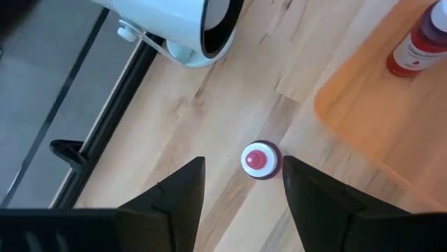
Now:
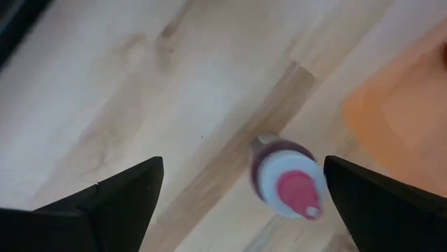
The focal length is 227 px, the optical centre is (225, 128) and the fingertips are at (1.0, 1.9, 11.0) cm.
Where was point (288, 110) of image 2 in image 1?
[282, 128]
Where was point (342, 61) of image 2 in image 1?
[313, 87]
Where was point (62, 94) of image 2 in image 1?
[142, 143]
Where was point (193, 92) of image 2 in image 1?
[218, 126]
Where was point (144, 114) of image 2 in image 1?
[190, 146]
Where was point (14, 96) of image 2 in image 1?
[117, 151]
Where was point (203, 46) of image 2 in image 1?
[221, 97]
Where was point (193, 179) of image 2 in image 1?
[225, 187]
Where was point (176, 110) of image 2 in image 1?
[209, 140]
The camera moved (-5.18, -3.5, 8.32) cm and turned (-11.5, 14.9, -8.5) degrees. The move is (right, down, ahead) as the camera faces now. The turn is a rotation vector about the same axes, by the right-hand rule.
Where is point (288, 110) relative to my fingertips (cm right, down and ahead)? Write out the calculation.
Same point in image 1: (282, 128)
Lens distortion: small
Without the rotation = (282, 128) rotated by (11.5, -14.9, 8.5) degrees = (225, 86)
Shift in x = 225 - 288 = -63 px
Pixels from centre = 225 - 225 = 0 px
Depth = (focal length × move right - pixels from centre × move ahead) / shift = (227 × (-5.18) - 0 × 8.32) / (-63) = (-1175.86 - 0) / (-63) = -1175.86 / (-63) = 18.7 cm
Right of the camera = (x - centre x) × depth / focal length = (288 - 225) × 18.7 / 227 = 5.2 cm
Down from the camera = (y - centre y) × depth / focal length = (110 - 128) × 18.7 / 227 = -1.5 cm
From the fingertips = (right, down, depth) - fingertips = (5.2, -1.5, 18.7) - (1.0, 1.9, 11.0) = (4.2, -3.4, 7.7) cm
Is that point where the fingertips would close? no
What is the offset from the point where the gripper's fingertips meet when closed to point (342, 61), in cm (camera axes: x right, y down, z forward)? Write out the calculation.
Same point in image 1: (313, 87)
Lens distortion: small
Without the rotation = (313, 87) rotated by (11.5, -14.9, 8.5) degrees = (261, 51)
Shift in x = 261 - 342 = -81 px
Pixels from centre = 261 - 225 = 36 px
Depth = (focal length × move right - pixels from centre × move ahead) / shift = (227 × (-5.18) - 36 × 8.32) / (-81) = (-1175.86 - 299.52) / (-81) = -1475.38 / (-81) = 18.2 cm
Right of the camera ≈ 9.5 cm
Down from the camera ≈ -5.4 cm
From the fingertips = (right, down, depth) - fingertips = (9.5, -5.4, 18.2) - (1.0, 1.9, 11.0) = (8.5, -7.3, 7.2) cm
Is that point where the fingertips would close? no
